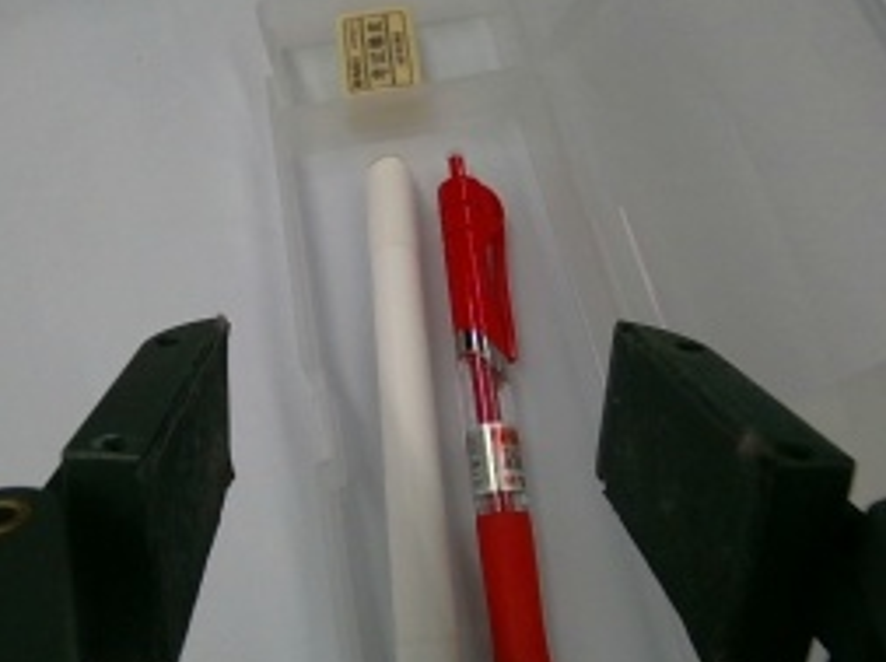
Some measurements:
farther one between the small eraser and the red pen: The small eraser.
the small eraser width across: 2.1 centimetres.
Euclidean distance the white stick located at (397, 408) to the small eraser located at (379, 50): 10.2 centimetres.
